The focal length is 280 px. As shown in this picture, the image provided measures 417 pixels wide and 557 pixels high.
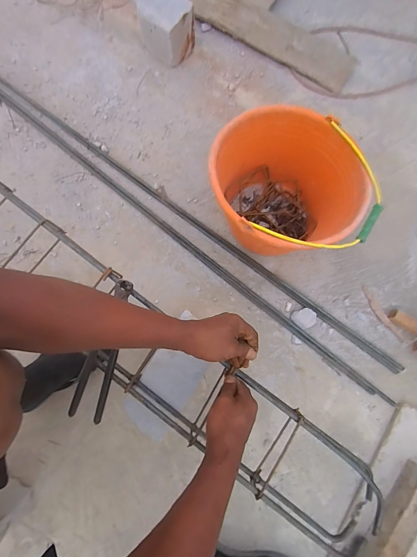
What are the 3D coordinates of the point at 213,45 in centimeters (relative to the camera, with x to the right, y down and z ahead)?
(1.6, -70.9, 83.9)

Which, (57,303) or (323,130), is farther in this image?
(323,130)

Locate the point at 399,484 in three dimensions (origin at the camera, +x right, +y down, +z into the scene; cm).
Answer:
(40.8, 44.0, 58.9)

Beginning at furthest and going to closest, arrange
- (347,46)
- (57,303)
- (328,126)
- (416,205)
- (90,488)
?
1. (347,46)
2. (416,205)
3. (90,488)
4. (328,126)
5. (57,303)

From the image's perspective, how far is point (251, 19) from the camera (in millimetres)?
828

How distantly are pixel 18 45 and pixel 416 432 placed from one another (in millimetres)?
1606

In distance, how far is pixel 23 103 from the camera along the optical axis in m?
0.843

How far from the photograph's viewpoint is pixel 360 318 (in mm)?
697

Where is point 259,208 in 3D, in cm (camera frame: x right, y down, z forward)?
(13.7, -18.8, 73.7)

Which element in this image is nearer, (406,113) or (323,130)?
(323,130)

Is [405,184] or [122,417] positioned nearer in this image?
[122,417]

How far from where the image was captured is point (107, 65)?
35.15 inches

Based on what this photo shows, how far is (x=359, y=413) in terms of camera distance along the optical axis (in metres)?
0.651

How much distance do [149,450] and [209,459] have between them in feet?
1.176

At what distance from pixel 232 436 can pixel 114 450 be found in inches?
16.37

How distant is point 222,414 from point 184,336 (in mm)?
128

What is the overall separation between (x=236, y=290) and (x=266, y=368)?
0.204 meters

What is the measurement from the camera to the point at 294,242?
1.637ft

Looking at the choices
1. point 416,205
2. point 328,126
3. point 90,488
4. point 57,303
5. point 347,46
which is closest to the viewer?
point 57,303

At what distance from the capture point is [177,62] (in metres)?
0.815

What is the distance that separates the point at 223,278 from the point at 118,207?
1.138 feet

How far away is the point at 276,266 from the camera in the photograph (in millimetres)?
720

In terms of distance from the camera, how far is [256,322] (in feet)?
2.279
